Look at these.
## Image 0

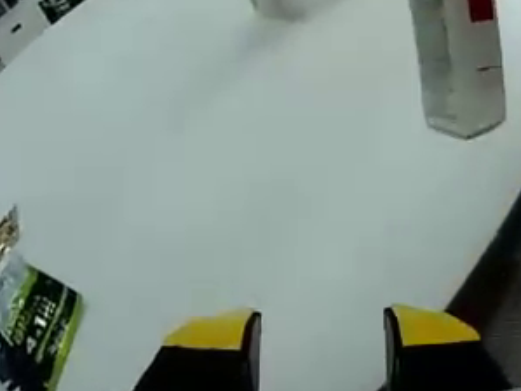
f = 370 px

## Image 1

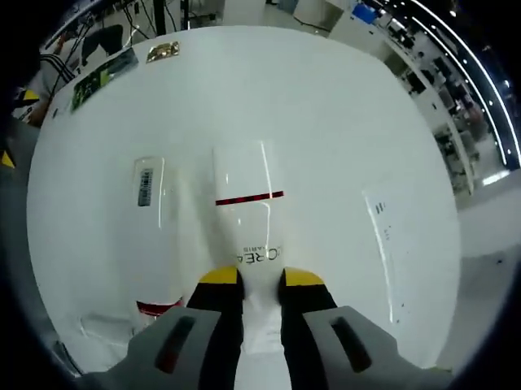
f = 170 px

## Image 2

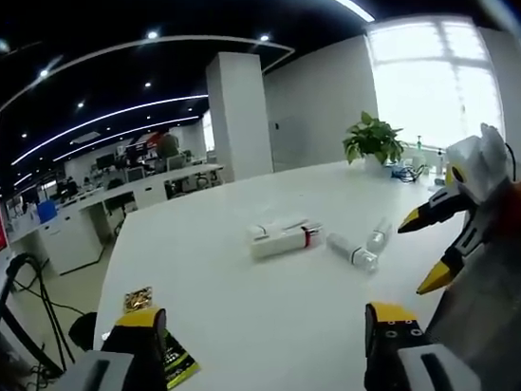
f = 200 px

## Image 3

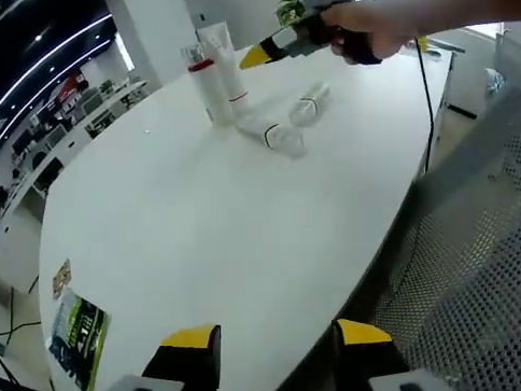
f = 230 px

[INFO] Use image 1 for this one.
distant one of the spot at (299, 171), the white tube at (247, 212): The spot at (299, 171)
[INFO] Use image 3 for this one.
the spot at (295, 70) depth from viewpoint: 56 cm
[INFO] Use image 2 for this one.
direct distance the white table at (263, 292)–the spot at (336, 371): 17 cm
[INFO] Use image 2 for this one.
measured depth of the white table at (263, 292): 29 cm
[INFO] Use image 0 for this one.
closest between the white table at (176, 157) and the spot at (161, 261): The spot at (161, 261)
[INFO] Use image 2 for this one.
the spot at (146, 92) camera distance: 360 cm
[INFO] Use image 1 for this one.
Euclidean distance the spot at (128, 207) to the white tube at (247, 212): 13 cm
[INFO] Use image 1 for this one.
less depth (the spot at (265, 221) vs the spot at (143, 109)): The spot at (265, 221)
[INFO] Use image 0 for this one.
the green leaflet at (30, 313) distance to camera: 26 cm
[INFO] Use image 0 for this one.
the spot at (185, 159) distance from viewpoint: 30 cm
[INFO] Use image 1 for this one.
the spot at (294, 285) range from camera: 9 cm
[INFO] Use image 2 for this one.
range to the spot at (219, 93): 268 cm
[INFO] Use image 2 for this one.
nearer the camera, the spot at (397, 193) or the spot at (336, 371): The spot at (336, 371)
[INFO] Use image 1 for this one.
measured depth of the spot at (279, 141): 20 cm
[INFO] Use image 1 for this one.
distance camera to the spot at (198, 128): 18 cm
